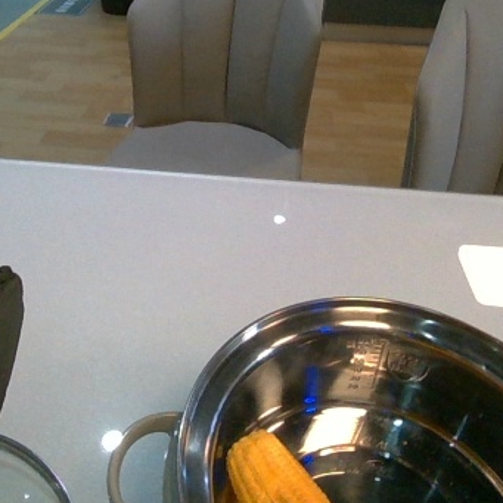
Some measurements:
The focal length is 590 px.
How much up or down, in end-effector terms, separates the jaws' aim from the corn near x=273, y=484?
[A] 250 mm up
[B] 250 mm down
[B]
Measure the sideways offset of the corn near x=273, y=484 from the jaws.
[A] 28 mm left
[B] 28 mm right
[B]
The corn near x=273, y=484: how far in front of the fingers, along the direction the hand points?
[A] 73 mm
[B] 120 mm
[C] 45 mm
[B]
